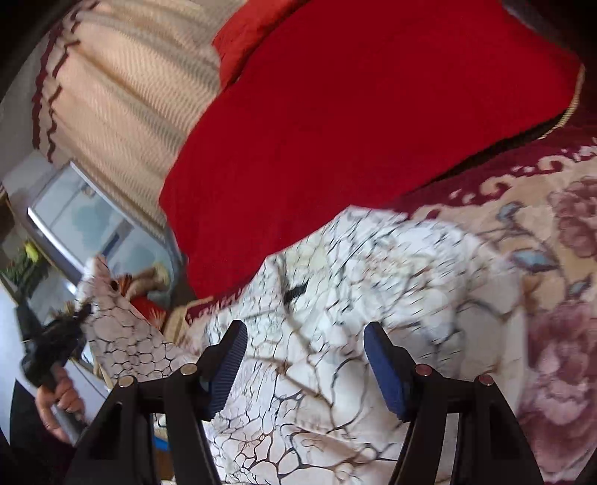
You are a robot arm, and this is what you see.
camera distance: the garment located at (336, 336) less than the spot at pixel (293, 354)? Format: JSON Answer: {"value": true}
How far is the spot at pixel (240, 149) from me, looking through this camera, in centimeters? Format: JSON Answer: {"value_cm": 53.0}
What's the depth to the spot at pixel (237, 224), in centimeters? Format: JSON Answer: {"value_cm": 59.6}
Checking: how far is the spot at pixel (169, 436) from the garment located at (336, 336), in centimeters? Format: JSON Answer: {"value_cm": 15.2}
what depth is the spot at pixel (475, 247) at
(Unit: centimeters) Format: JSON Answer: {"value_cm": 14.2}
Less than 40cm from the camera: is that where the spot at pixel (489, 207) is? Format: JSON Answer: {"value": true}
